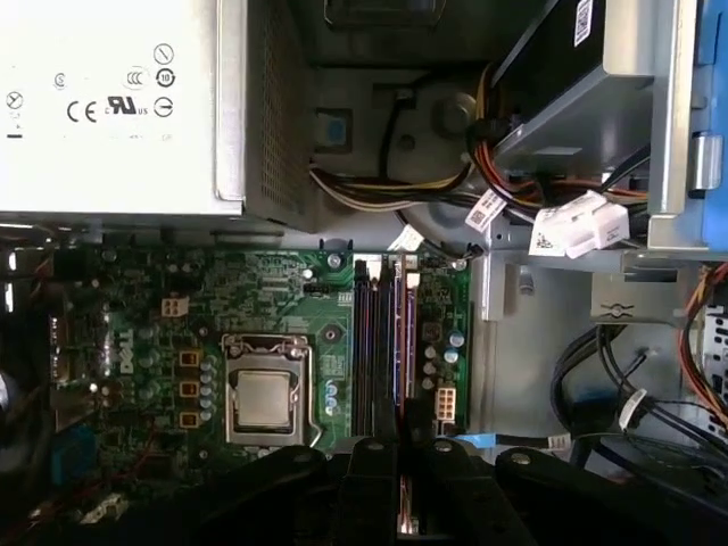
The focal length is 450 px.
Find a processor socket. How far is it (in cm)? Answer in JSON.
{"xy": [269, 404], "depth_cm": 26.1}
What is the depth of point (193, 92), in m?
0.115
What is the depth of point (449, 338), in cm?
25.6
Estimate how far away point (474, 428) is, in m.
0.278
